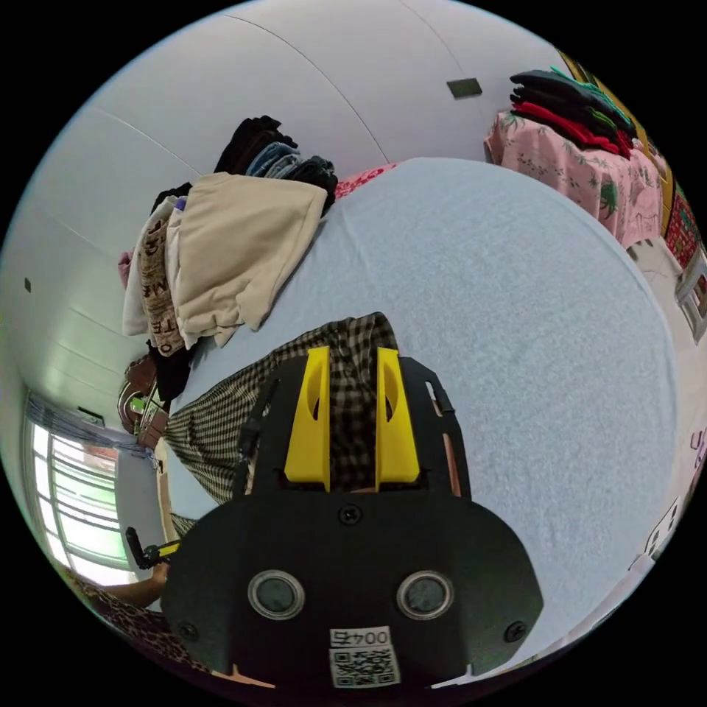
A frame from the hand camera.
(1) In this picture, how far from the camera is the point at (426, 332), in m?
Solution: 0.234
(2) Is distance camera to the point at (219, 201) smaller than 0.9 m? Yes or no?
Solution: Yes.
(3) How distant is the point at (219, 201) from the point at (512, 271), in m?
Solution: 0.651
(4) quick q: the point at (512, 271) farther from cam than the point at (316, 288)? Yes or no?
Solution: No.
(5) Tell me how far it is between the point at (227, 382) and the point at (240, 287). In m, please.
Solution: 0.253
(6) What's the z-distance of the point at (199, 272) from the camera, in m?
Solution: 0.431
(7) Q: distance between the point at (316, 288) and the point at (426, 332), in m?
Solution: 0.249
(8) Give me the depth of the point at (240, 287). In m, please.
Solution: 0.486
